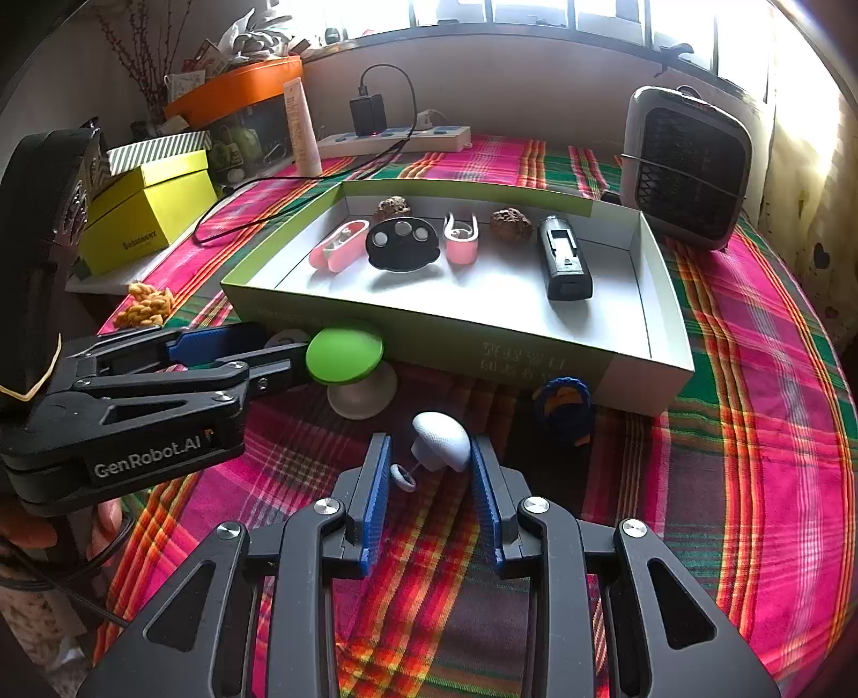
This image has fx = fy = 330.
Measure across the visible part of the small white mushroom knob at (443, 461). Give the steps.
Real size ≈ 2.1 cm
Opposite edges: (411, 446), (463, 470)
Apparent size = √((463 − 411)² + (470 − 446)²) = 57 px
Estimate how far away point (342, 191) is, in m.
0.250
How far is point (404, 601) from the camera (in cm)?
9.2
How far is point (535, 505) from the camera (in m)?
0.076
